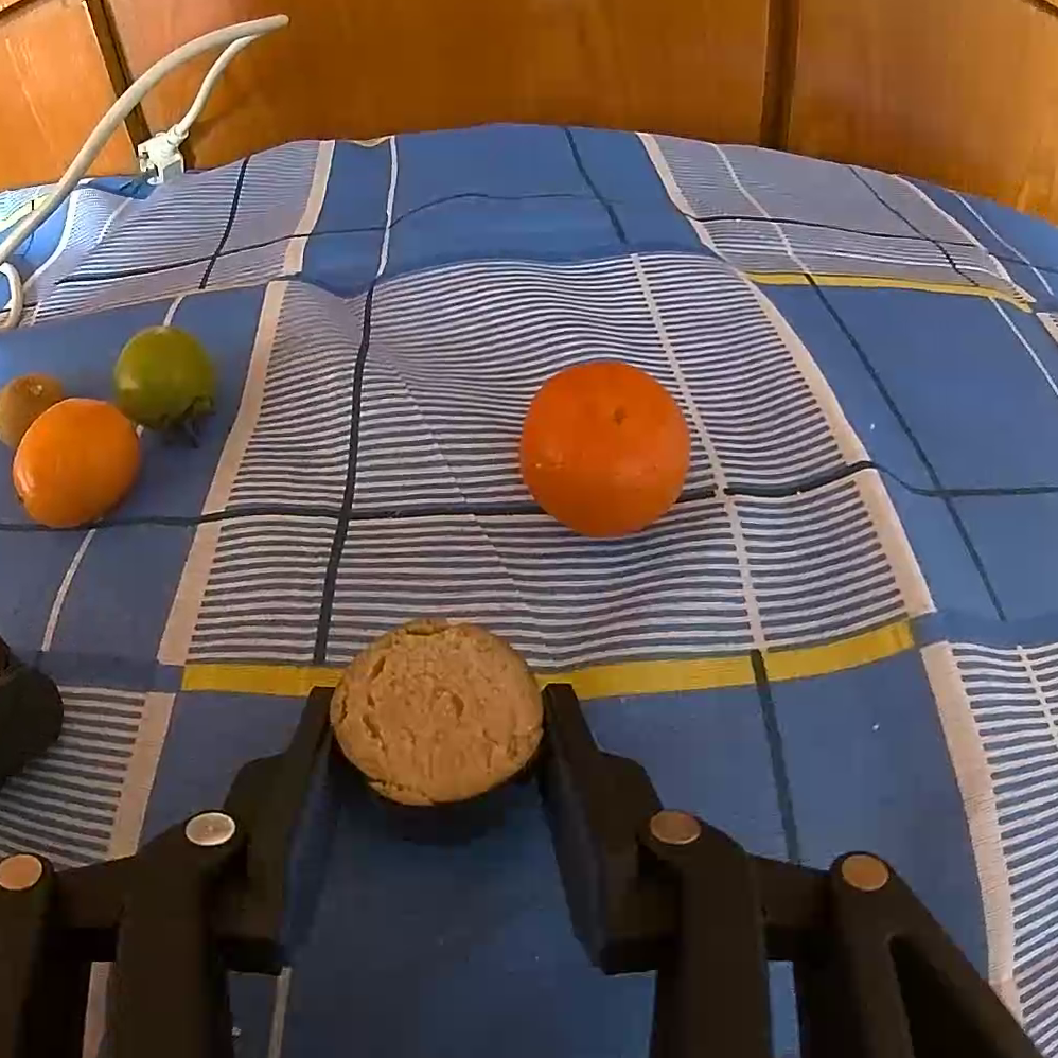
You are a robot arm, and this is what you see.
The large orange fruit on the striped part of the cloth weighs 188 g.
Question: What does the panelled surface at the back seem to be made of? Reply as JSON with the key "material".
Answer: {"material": "wood"}

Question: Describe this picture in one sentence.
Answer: A black two-fingered gripper is around a round, cracked brown item on a blue checked cloth, with several fruits, a white cable and brown panels beyond it.

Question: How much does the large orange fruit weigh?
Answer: 188 g

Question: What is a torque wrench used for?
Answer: It is used to tighten a bolt or nut to a set amount of torque.

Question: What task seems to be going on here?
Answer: Gripping a round brown item

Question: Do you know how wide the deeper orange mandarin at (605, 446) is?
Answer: about 3.8 centimetres

